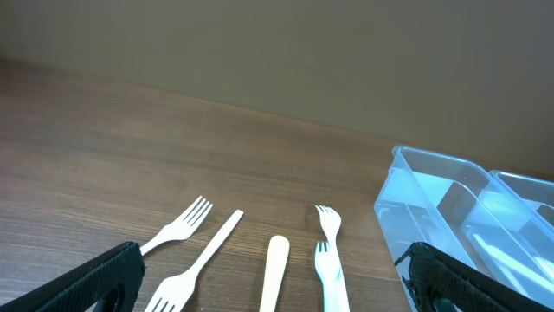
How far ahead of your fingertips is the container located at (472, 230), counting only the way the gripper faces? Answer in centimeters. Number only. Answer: 23.5
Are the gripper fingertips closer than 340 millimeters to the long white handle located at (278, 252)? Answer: Yes
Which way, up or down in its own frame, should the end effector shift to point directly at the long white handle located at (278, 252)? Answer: down
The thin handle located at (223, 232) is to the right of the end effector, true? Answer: No
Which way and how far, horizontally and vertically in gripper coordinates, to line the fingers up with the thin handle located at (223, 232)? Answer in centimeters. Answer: 6.0 to the left, then 14.1 down
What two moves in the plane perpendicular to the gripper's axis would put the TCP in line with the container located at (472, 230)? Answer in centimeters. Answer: 27.3 to the right, then 19.1 down
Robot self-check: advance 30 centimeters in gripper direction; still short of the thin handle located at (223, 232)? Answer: No
